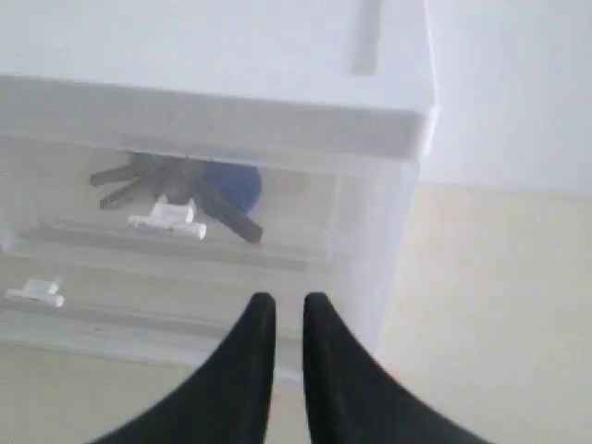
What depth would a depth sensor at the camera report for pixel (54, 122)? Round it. 16 centimetres.
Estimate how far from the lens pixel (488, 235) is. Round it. 40 centimetres.
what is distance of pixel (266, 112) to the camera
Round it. 14 centimetres.
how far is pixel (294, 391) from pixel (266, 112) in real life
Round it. 22 centimetres.
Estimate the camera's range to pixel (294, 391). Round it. 30 centimetres.
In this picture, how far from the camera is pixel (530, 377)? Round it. 31 centimetres.
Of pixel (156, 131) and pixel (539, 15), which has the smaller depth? Pixel (156, 131).
